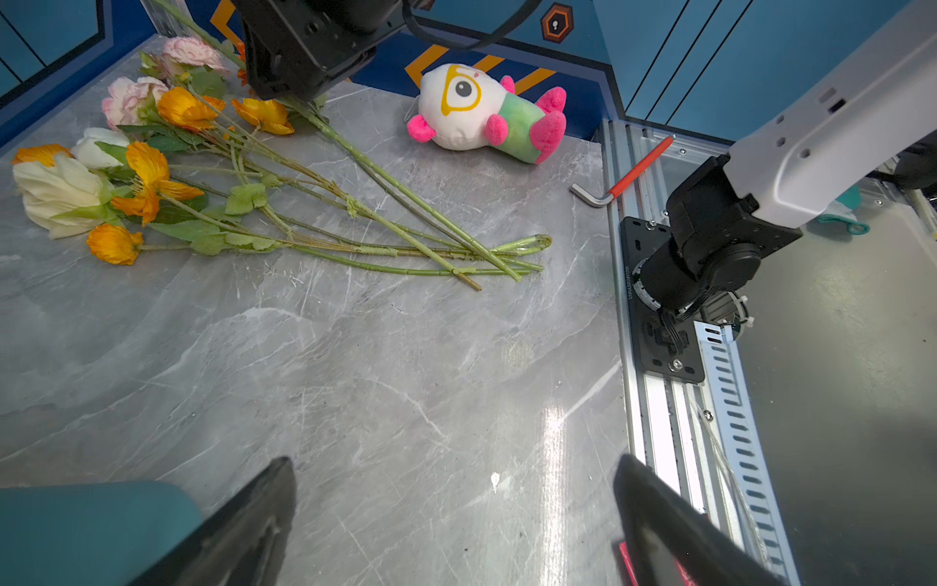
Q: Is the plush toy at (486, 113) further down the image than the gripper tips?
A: no
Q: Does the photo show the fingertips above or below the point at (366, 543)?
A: above
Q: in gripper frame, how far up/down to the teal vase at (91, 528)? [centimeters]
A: 7.6 cm down
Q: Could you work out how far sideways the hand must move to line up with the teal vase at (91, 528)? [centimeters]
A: 17.0 cm to the left
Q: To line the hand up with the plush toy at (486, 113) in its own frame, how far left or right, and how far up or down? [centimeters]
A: 4.3 cm to the right, 8.5 cm up
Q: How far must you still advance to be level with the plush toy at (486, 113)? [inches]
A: 15.5 in
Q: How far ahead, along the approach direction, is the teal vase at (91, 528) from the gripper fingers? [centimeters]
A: 3.1 cm
